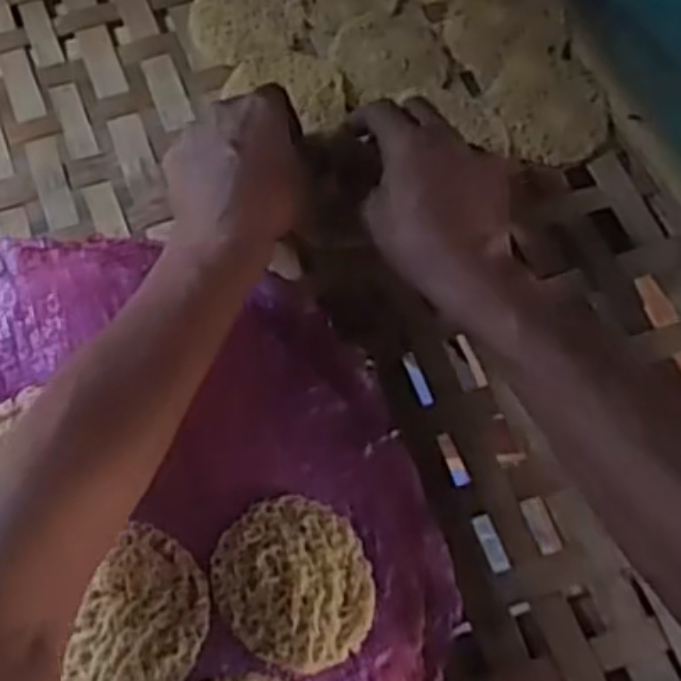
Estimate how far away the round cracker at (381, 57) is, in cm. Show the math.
Opposite edges: (329, 57), (449, 58)
Real size ≈ 8.0 cm
Apparent size = √((449 - 329)² + (58 - 57)²) = 120 px
Focal length ≈ 990 px
Depth = focal length · real size / apparent size = 990 · 8.0 / 120 = 66.0 cm
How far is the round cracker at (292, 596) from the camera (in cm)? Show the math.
Opposite edges: (292, 494), (293, 675)
Real size ≈ 8.7 cm
Apparent size = √((293 - 292)² + (675 - 494)²) = 181 px
Depth = focal length · real size / apparent size = 990 · 8.7 / 181 = 47.6 cm
